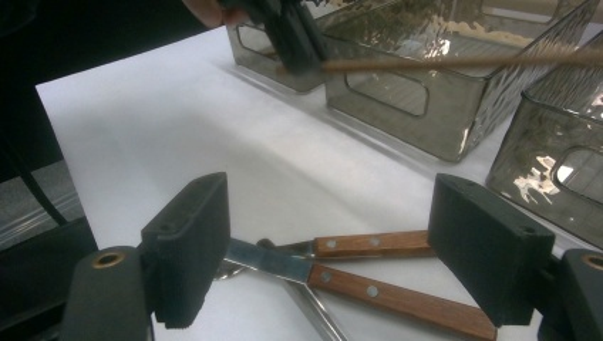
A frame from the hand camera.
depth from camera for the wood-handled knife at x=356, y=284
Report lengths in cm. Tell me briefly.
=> Maybe 17.1 cm.
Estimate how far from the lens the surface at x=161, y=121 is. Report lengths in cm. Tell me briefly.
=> Roughly 34.2 cm from the viewpoint.
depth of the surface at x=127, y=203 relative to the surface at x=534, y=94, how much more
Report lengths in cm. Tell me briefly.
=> Just about 6.7 cm.
